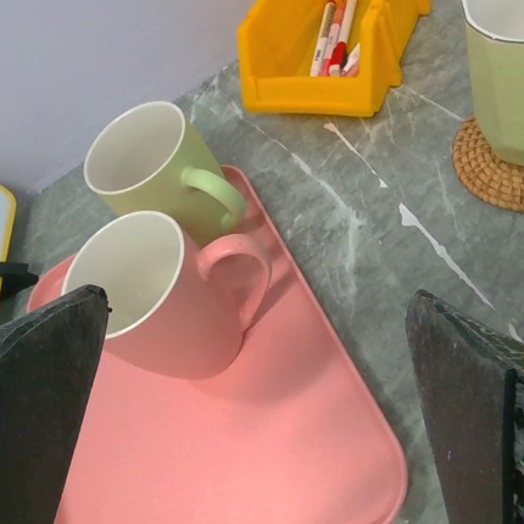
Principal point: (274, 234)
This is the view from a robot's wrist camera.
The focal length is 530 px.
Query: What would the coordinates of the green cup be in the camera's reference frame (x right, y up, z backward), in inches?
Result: (-4.3, 1.8, -15.3)
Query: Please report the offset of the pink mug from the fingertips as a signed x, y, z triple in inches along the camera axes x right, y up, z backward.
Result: (-1.8, -1.2, -5.4)
